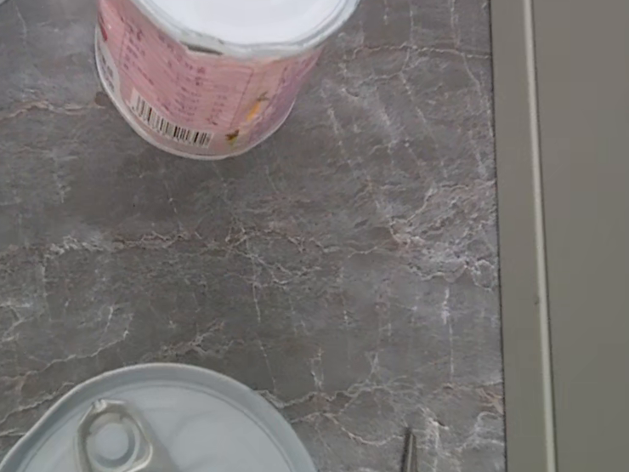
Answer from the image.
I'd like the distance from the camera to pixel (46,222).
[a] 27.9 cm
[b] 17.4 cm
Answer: b
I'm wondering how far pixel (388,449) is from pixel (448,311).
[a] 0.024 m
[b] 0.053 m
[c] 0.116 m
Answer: b
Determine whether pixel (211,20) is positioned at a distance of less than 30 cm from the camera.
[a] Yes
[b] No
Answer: a
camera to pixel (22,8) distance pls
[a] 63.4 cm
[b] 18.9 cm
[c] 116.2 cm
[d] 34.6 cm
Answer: b
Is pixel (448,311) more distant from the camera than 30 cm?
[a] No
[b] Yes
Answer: a
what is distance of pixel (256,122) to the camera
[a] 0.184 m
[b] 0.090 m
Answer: a
